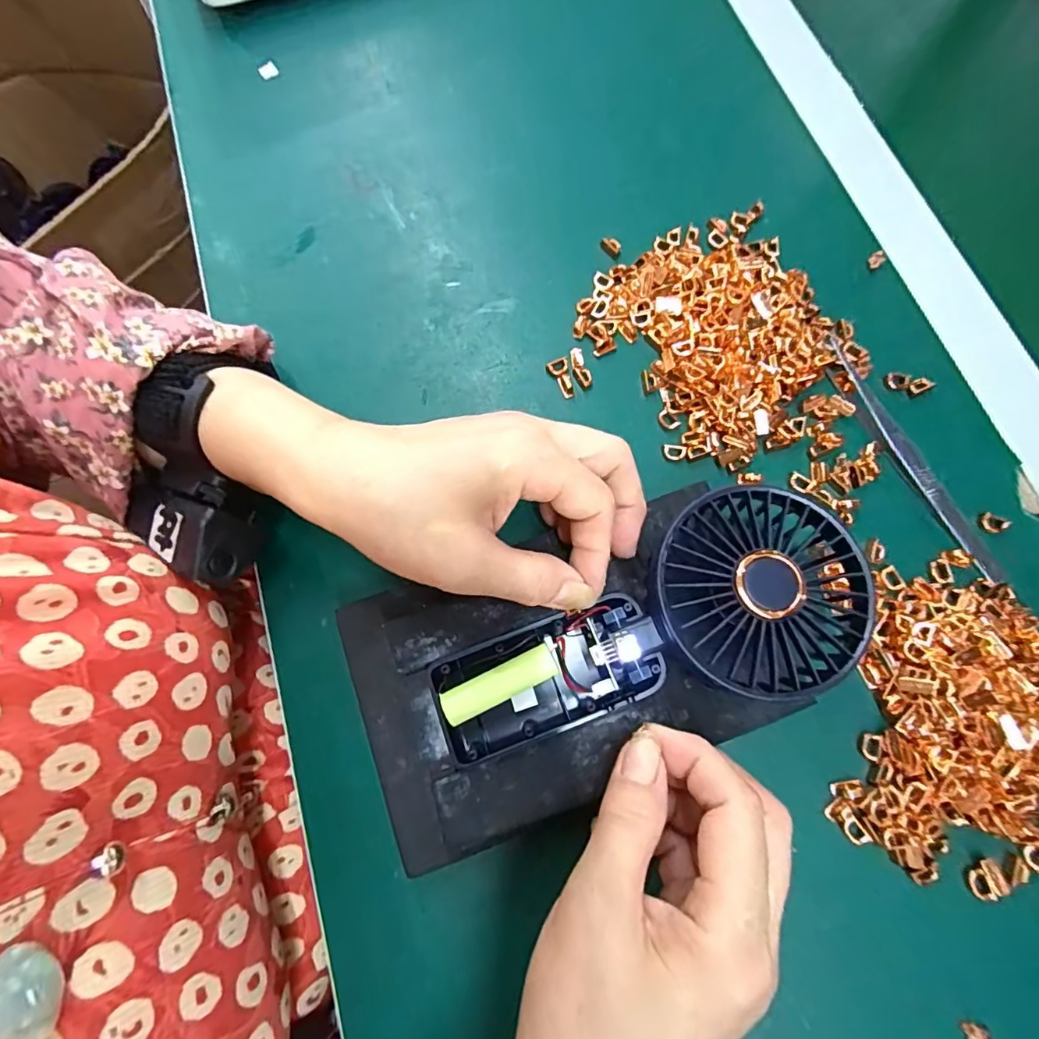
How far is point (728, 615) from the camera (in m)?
0.208
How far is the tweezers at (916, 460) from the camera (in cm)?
27.8
